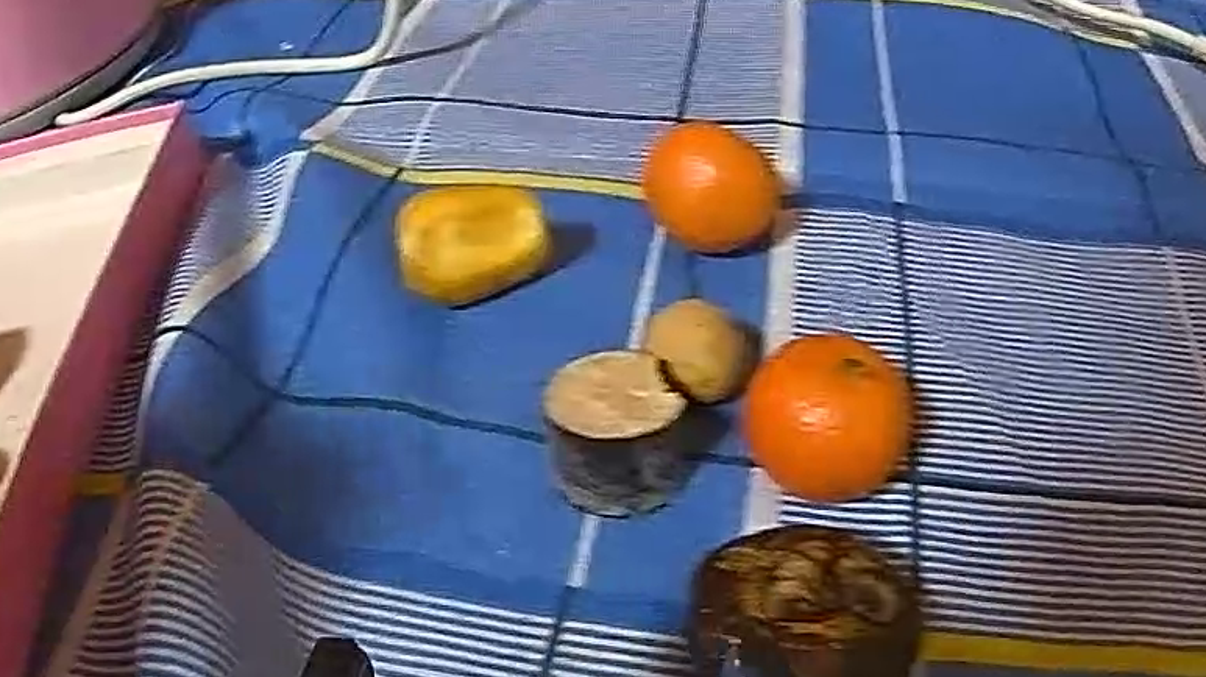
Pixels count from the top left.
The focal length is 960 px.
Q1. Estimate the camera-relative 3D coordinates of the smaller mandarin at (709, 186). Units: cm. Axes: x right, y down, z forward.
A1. (4.6, -6.3, 26.7)

